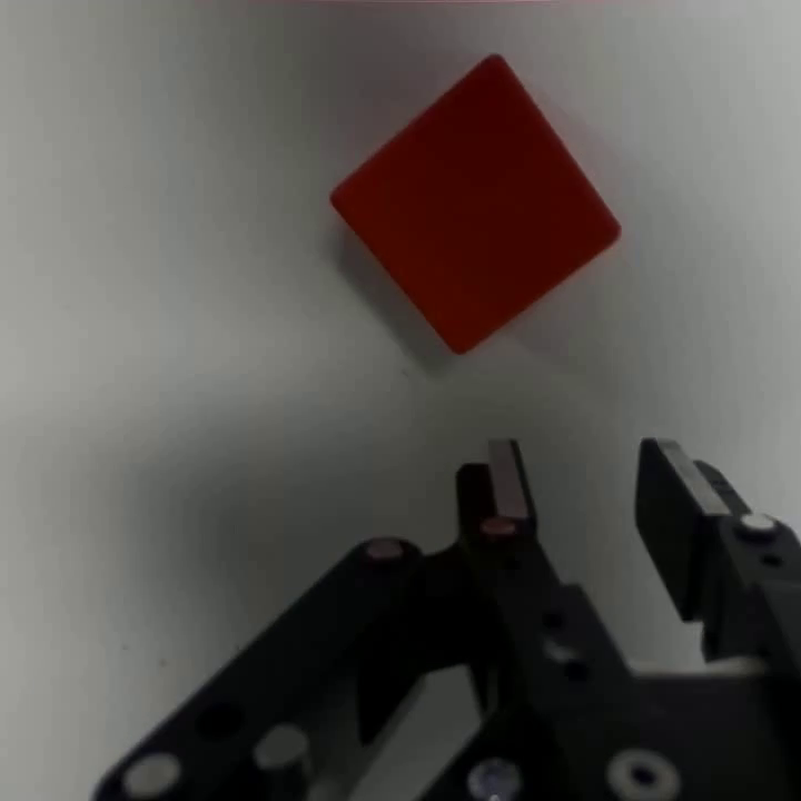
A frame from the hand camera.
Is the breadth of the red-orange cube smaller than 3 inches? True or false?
True
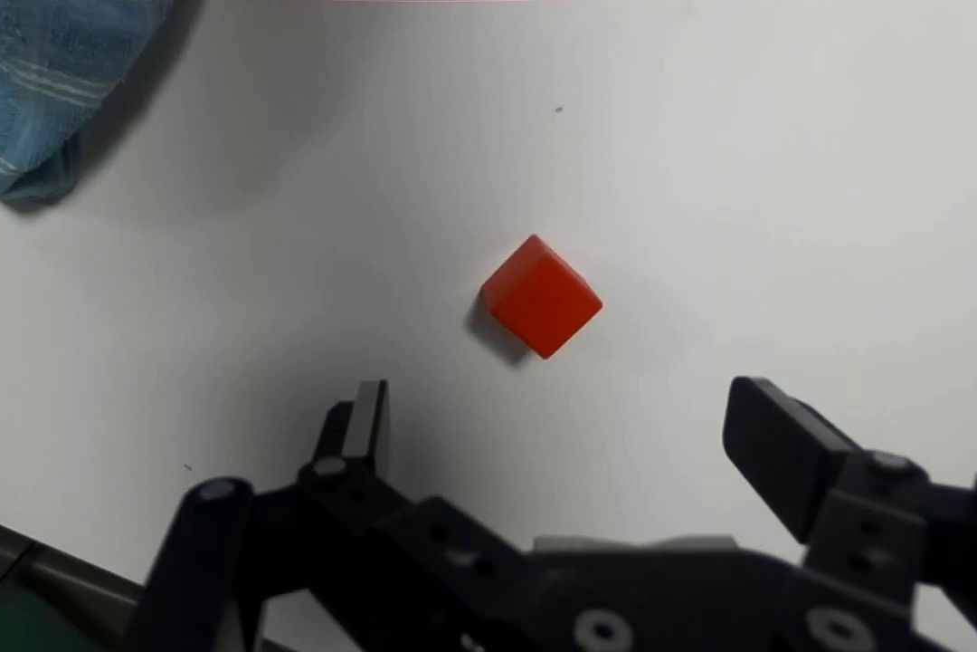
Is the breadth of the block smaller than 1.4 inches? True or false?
False
